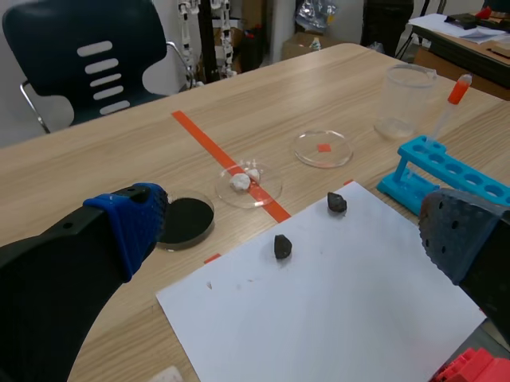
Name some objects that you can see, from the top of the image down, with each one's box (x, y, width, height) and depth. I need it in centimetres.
1. black plastic chair: [2, 0, 191, 134]; 98.2 cm
2. red plastic part: [475, 6, 17, 13]; 92.6 cm
3. white paper sheet: [409, 14, 99, 30]; 93.2 cm
4. cardboard box: [214, 27, 30, 21]; 225.2 cm
5. cardboard box: [281, 32, 62, 28]; 225.9 cm
6. clear plastic beaker: [375, 64, 62, 74]; 45.0 cm
7. clear petri dish: [293, 131, 60, 37]; 49.1 cm
8. blue test tube rack: [377, 136, 133, 79]; 41.2 cm
9. clear petri dish: [216, 159, 66, 50]; 43.2 cm
10. white rock: [246, 169, 15, 14]; 43.4 cm
11. white rock: [230, 173, 21, 19]; 42.0 cm
12. white paper sheet: [157, 183, 327, 199]; 31.7 cm
13. petri dish with black powder: [159, 190, 55, 61]; 39.3 cm
14. black rock: [328, 193, 19, 20]; 38.7 cm
15. black rock: [274, 235, 18, 24]; 34.1 cm

